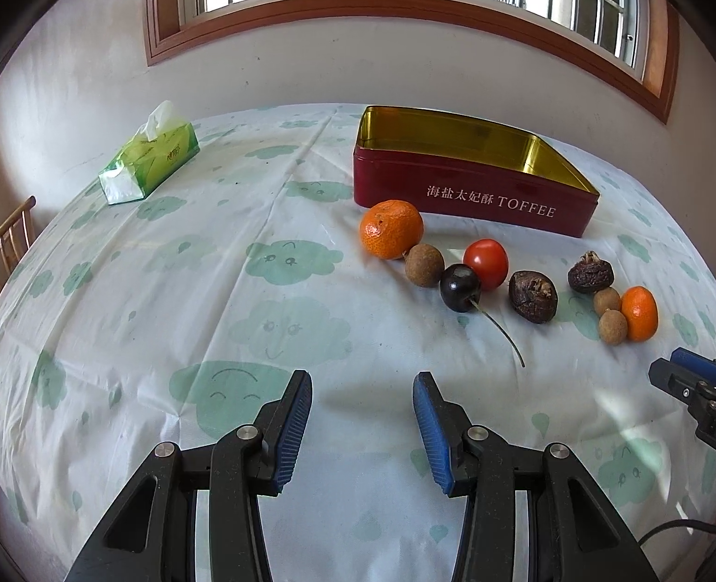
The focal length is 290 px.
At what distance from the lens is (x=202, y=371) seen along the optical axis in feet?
0.435

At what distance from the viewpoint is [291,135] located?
36.4cm

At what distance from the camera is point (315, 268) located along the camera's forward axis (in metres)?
0.182

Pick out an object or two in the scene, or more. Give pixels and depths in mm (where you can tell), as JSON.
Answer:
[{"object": "green tissue pack", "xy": [148, 156], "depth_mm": 255}, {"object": "brown longan", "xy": [423, 264], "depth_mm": 159}, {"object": "mandarin", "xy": [390, 229], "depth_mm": 165}, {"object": "red toffee tin", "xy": [471, 194], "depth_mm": 208}, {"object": "wooden chair", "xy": [9, 242]}, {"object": "red tomato", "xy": [485, 263], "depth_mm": 156}]

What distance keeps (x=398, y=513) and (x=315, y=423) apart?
2.17 inches

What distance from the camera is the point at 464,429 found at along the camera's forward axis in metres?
0.076

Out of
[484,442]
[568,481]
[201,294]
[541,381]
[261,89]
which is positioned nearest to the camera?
[568,481]

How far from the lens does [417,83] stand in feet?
1.733

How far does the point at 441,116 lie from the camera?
0.309 m

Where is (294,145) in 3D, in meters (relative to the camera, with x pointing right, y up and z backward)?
(-0.083, 0.190, -0.333)

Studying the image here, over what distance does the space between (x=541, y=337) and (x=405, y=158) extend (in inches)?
6.13

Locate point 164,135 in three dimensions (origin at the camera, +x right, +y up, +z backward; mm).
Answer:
(-264, 215, -282)

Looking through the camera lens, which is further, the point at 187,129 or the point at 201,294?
the point at 187,129

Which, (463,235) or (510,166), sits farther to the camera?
(510,166)

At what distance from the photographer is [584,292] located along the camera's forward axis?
0.525 feet

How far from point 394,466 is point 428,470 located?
0.015 metres

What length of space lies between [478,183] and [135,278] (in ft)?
0.932

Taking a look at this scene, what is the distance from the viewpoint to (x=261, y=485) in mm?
59
